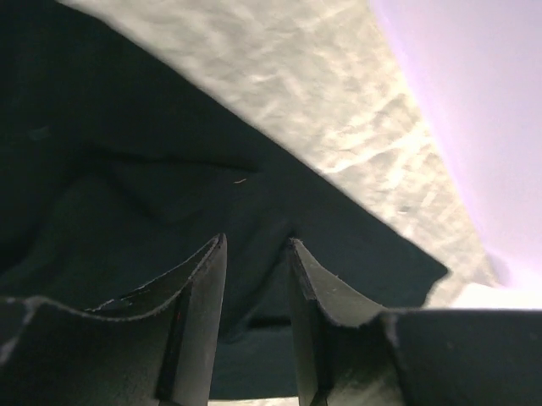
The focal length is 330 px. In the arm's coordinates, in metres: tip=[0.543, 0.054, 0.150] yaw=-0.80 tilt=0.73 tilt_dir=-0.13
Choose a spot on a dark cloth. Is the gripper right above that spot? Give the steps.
Dark cloth: pixel (127, 168)
Spot straight below the gripper: (165, 167)
Offset right in the image ≈ -0.026 m
Offset up in the image ≈ 0.005 m
Image right, in the arm's axes = (cos(yaw), sin(yaw)) = (cos(-0.80), sin(-0.80)) = (0.697, -0.717)
Image up, in the arm's axes = (-sin(yaw), cos(yaw)) = (0.717, 0.697)
Move = offset right × image right + offset up × image up = -0.026 × (0.697, -0.717) + 0.005 × (0.717, 0.697) = (-0.015, 0.022) m
New position = tip + move = (0.543, 0.054) + (-0.015, 0.022) = (0.528, 0.076) m
Length of the move = √((-0.015)² + 0.022²) = 0.027 m
Lined up (within 0.02 m)? 0.027 ≥ 0.02, so no
